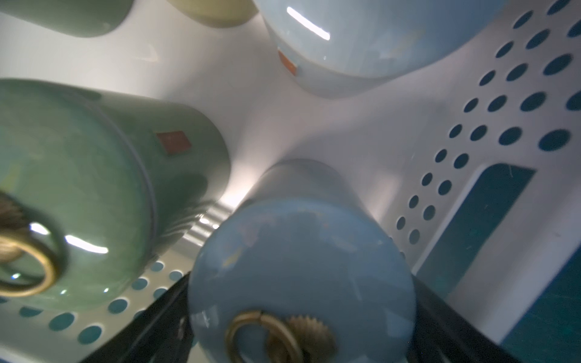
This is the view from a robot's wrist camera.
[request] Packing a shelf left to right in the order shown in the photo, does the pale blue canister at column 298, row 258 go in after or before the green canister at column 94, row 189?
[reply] after
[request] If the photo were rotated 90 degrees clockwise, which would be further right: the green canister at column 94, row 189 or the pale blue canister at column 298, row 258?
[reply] the green canister
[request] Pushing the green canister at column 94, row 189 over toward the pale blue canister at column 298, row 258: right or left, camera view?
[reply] right
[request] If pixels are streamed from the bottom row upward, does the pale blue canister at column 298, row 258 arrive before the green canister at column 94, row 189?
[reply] yes
